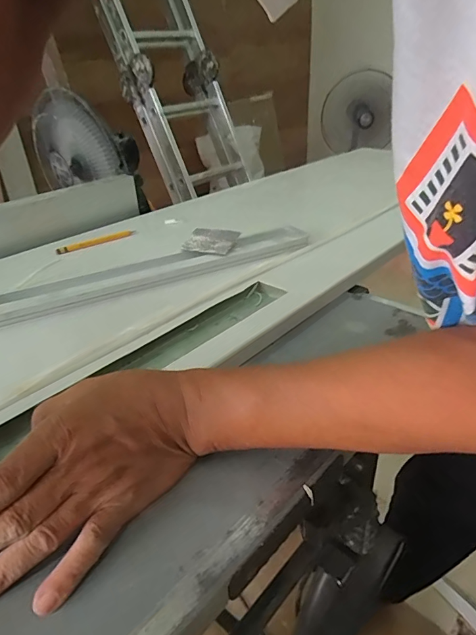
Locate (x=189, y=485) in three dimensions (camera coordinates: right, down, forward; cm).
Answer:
(-3.3, 11.2, 28.8)

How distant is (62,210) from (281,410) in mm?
523

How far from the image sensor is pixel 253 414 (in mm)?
276

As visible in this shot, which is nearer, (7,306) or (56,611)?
(56,611)

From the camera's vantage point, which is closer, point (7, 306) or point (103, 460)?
point (103, 460)

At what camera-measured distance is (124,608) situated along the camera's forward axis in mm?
226

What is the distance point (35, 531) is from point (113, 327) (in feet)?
0.684

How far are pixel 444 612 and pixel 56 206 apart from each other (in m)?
1.144

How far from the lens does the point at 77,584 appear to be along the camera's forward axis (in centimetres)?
23.3

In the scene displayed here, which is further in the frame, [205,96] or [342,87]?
[342,87]

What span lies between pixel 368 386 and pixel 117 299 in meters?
0.306

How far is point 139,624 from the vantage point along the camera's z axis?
8.64 inches

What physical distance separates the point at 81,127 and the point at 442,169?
1186mm

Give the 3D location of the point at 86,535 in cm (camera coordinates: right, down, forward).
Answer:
(-8.5, 12.2, 24.1)

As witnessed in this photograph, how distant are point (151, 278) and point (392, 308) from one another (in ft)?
0.895

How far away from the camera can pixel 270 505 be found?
275 millimetres

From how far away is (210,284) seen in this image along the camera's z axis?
1.599 ft

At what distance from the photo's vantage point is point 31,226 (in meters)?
0.620

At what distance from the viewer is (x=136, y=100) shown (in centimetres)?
162.1

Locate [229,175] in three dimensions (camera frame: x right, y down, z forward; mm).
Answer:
(-37, -588, 1777)

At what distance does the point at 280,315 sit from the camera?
43.3cm

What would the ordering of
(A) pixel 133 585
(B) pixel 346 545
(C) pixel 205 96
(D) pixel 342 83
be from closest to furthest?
(A) pixel 133 585 < (B) pixel 346 545 < (C) pixel 205 96 < (D) pixel 342 83

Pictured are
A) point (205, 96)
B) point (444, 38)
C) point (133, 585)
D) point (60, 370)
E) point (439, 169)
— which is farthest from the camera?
point (205, 96)
